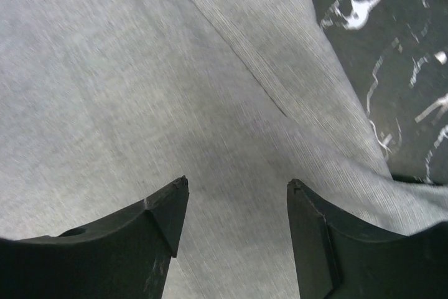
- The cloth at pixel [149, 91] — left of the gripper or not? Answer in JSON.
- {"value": true}
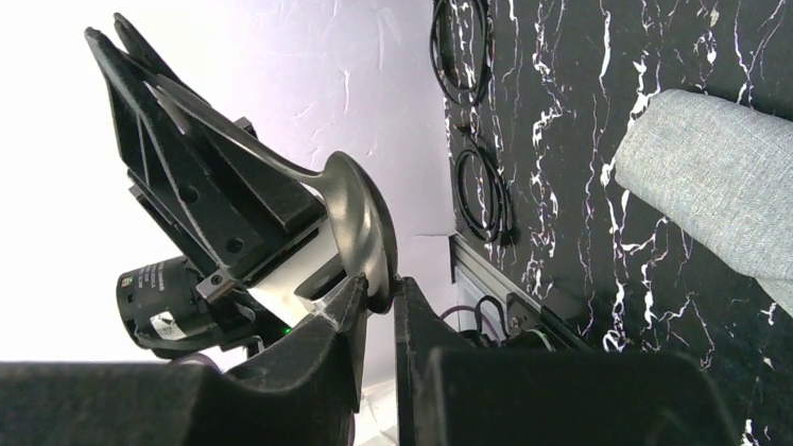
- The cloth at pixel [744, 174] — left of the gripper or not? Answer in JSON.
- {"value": false}
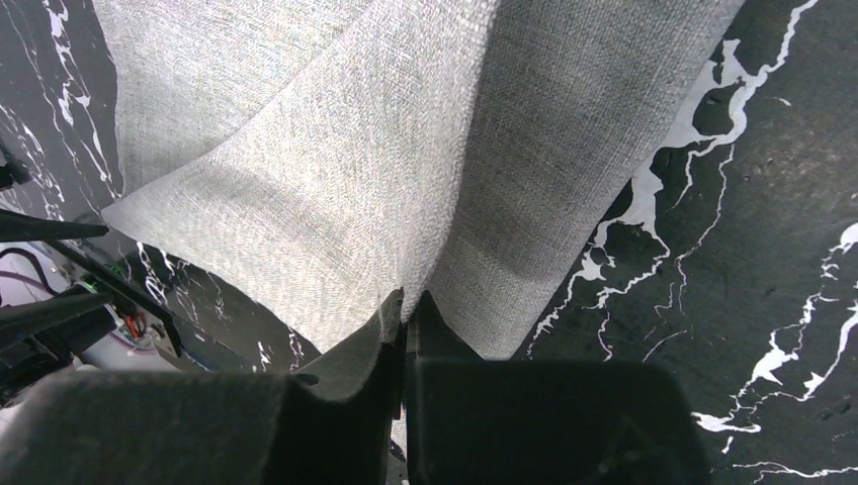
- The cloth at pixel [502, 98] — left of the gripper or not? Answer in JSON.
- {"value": false}
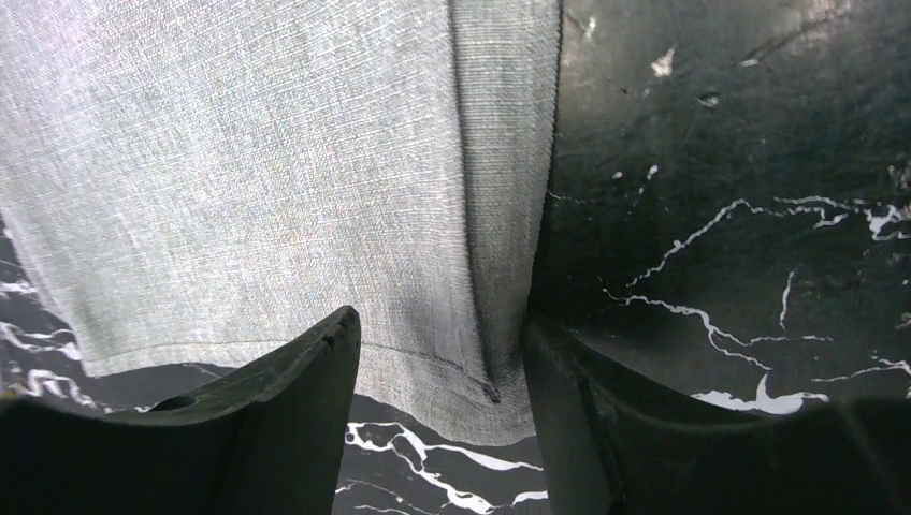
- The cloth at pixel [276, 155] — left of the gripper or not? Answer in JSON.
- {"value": true}
